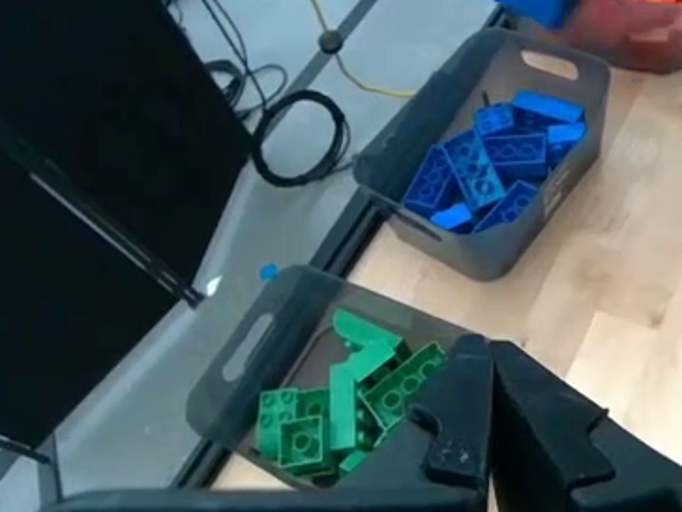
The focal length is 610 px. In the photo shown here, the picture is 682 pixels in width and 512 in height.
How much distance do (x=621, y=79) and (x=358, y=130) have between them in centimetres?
133.8

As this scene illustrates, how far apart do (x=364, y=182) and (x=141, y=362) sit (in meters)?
1.356

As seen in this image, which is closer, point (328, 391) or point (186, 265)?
point (328, 391)

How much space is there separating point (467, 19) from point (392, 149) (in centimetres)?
165.3

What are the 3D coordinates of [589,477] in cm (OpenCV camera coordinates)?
(2.5, 2.2, 5.7)

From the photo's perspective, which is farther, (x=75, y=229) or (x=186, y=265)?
(x=186, y=265)

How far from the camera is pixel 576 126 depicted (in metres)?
0.497

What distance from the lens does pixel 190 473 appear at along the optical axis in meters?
0.476

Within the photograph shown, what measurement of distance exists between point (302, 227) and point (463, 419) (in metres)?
1.677

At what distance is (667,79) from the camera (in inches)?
20.84

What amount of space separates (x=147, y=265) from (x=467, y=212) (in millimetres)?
1279

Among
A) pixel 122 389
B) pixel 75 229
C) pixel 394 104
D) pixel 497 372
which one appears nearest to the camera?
pixel 497 372

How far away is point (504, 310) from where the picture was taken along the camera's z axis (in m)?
0.468

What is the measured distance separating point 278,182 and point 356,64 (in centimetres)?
54.9

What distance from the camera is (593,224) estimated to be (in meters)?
0.479

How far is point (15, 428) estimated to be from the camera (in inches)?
62.95

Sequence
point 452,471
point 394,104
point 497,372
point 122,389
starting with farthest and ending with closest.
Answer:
1. point 394,104
2. point 122,389
3. point 497,372
4. point 452,471

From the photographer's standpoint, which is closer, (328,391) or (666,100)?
(328,391)

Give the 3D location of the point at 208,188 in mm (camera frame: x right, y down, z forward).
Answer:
(-366, -191, 1806)

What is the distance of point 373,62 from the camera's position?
2.018 meters

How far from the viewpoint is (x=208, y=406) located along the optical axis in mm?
446

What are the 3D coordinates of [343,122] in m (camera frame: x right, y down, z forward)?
(0.015, -0.397, 1.843)

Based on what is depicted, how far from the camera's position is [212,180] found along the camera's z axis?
1810 mm
